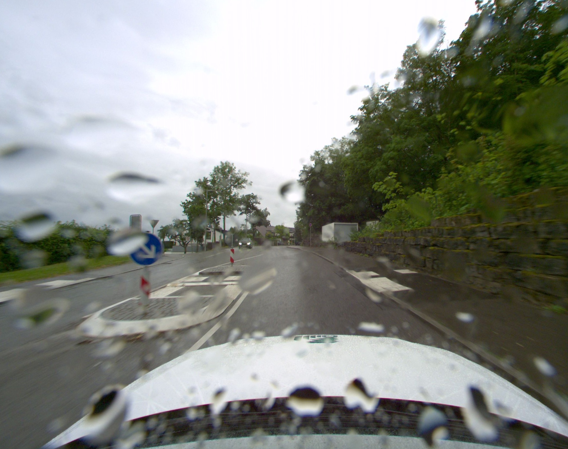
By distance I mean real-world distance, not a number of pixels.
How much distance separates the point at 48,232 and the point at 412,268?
793 inches

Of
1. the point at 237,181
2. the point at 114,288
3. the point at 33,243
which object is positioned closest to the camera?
the point at 114,288

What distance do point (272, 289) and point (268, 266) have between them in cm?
517

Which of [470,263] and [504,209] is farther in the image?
[470,263]

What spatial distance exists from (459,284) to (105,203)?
7.84 meters

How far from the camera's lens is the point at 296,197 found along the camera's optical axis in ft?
131

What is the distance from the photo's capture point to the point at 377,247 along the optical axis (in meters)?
14.6

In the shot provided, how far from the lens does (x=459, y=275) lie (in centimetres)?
726

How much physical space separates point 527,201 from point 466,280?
240cm

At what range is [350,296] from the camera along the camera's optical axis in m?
6.20

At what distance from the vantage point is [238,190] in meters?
46.8

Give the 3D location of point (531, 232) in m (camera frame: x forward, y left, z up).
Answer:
(5.27, -5.39, -0.17)

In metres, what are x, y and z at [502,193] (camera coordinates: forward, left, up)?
(6.80, -6.03, 0.84)

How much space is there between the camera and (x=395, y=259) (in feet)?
38.7

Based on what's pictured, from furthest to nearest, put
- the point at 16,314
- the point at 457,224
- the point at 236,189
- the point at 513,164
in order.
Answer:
the point at 236,189 → the point at 457,224 → the point at 513,164 → the point at 16,314

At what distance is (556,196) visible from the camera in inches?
196

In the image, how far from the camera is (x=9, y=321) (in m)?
5.63

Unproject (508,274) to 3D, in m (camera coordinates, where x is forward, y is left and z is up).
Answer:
(5.56, -5.13, -1.12)

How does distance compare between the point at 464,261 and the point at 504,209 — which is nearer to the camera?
the point at 504,209

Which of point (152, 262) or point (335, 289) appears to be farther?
point (335, 289)

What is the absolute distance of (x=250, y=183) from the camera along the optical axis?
164ft

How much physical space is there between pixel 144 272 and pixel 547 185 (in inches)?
327

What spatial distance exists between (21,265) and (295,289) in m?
16.4
